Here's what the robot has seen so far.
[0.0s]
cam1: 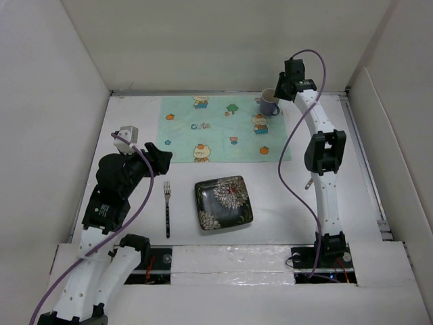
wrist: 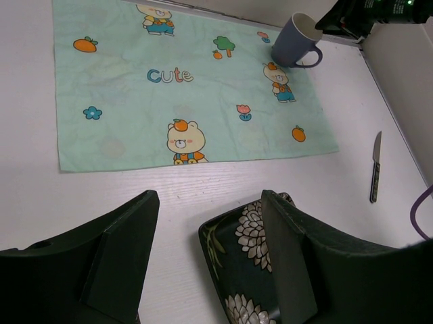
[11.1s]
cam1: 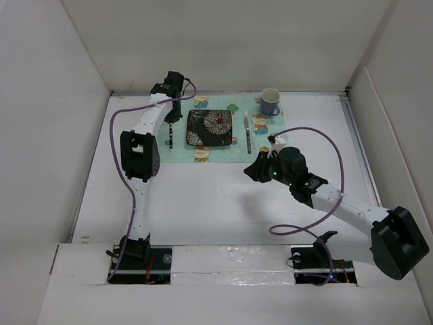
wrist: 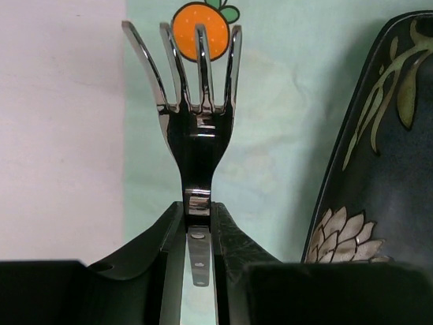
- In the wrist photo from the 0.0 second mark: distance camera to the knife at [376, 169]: 639 millimetres
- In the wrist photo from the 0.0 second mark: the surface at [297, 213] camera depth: 104 millimetres
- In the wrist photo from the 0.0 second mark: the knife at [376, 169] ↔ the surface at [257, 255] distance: 409 millimetres
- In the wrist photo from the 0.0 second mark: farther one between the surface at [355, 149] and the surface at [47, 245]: the surface at [355, 149]
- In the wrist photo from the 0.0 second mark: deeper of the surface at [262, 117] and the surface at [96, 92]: the surface at [262, 117]
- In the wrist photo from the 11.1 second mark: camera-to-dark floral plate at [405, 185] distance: 185 millimetres
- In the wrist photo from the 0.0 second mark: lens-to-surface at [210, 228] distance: 394 millimetres
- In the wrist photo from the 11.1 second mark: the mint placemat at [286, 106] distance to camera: 188 millimetres
